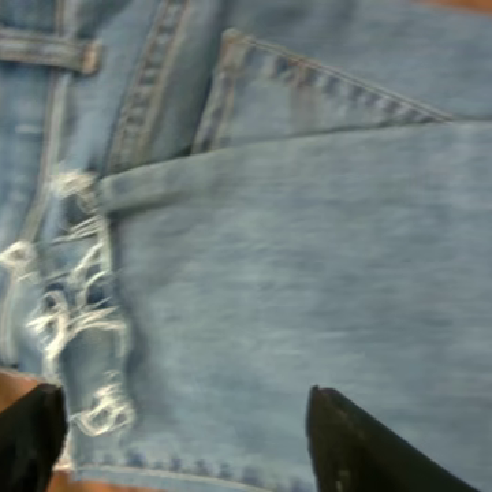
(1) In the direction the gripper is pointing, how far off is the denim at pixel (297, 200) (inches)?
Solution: Estimated 5.6 inches.
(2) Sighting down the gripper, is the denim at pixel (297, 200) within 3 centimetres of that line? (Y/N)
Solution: N
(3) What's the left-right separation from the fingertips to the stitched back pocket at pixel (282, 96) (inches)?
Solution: 1.9 inches right, more or less.
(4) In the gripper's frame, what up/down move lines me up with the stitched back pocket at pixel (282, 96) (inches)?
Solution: The TCP, moving up or down in gripper coordinates to center on the stitched back pocket at pixel (282, 96), needs to go 1.8 inches up.
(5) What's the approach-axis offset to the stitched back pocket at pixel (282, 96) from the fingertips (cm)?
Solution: The stitched back pocket at pixel (282, 96) is 16.6 centimetres ahead.
